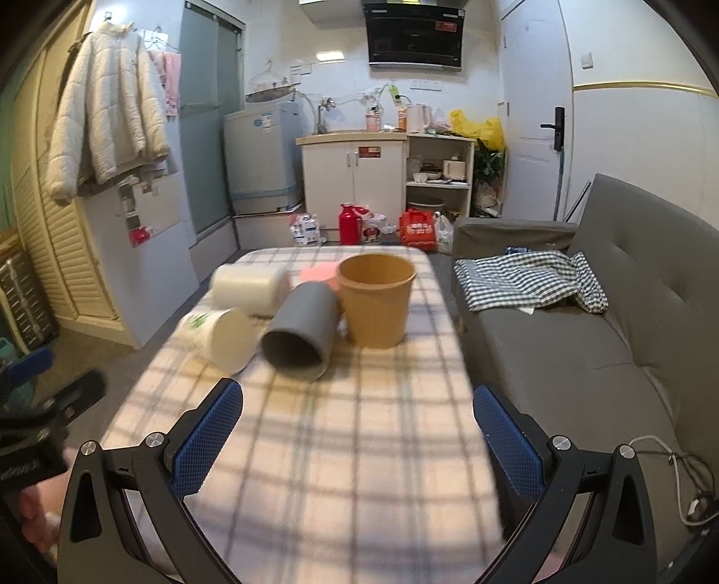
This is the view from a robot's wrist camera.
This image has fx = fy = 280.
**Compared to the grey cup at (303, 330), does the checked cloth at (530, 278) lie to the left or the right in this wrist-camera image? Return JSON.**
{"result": "right"}

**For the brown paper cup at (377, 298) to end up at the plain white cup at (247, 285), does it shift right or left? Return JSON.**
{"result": "left"}

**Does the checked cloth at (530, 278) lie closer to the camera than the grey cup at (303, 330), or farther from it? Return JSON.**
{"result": "farther"}

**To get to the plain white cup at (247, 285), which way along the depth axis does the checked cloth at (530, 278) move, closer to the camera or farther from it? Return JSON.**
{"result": "closer"}

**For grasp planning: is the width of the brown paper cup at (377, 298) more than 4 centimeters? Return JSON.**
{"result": true}

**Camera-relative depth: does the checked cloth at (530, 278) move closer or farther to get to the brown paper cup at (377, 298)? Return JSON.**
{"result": "closer"}

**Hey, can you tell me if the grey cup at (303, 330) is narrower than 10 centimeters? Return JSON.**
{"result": true}

